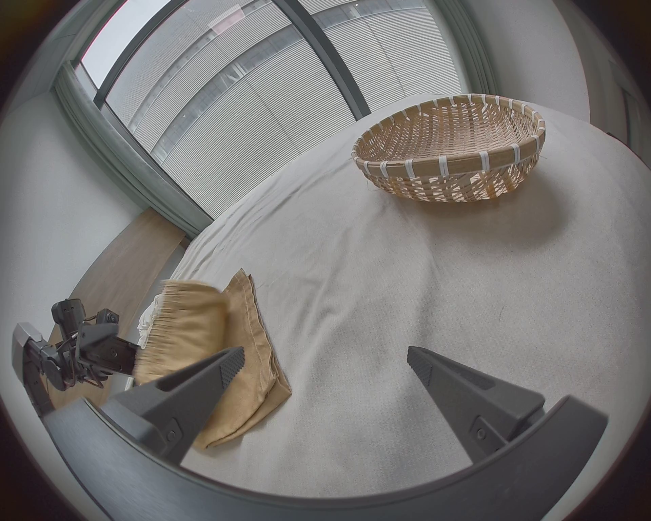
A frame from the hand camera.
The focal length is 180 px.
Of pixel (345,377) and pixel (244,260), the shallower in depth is pixel (345,377).
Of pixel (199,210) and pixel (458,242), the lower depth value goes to pixel (458,242).
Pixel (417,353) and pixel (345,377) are 3.3 inches apart.
